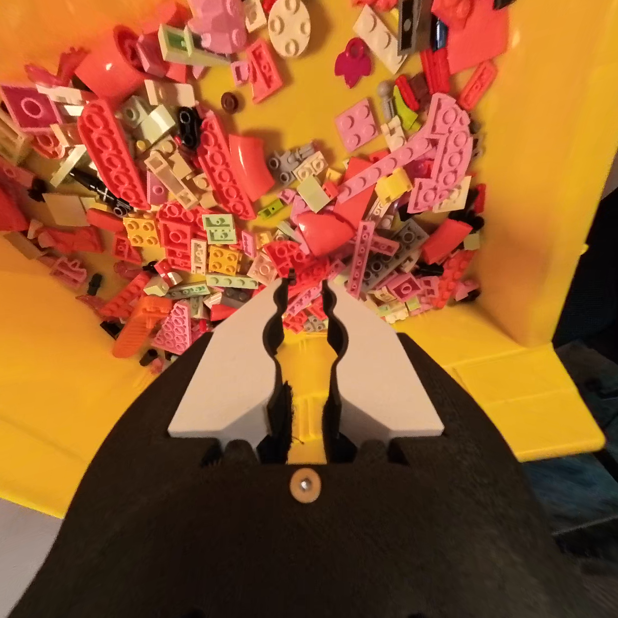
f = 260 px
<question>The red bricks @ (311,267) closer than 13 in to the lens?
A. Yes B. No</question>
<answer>A</answer>
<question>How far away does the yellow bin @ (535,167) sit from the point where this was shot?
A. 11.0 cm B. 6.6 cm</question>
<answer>A</answer>
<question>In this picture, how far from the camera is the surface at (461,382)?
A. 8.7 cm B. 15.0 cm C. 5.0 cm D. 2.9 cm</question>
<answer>B</answer>
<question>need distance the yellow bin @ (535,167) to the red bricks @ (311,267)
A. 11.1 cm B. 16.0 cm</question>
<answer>A</answer>
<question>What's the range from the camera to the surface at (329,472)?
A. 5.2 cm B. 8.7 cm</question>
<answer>A</answer>
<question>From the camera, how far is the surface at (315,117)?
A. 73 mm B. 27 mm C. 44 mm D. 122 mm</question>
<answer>D</answer>
